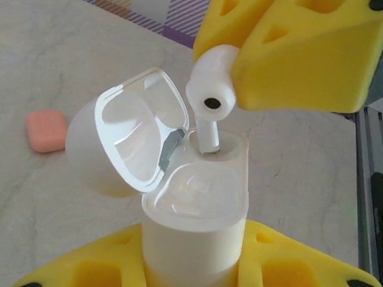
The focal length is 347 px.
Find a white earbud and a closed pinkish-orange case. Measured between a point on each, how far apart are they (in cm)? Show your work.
White earbud: pixel (209, 89), depth ~ 8.2 cm
Closed pinkish-orange case: pixel (46, 131), depth ~ 39.1 cm
Gap across the image ~ 16.9 cm
Depth gap = 39.1 - 8.2 = 30.9 cm
Distance = sqrt(gap across the image**2 + depth gap**2) = sqrt(16.9**2 + 30.9**2) = 35.2 cm
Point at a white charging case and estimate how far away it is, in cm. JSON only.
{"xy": [196, 196], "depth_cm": 7.0}
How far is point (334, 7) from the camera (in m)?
0.084
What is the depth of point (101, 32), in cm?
63.9
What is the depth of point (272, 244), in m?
0.072
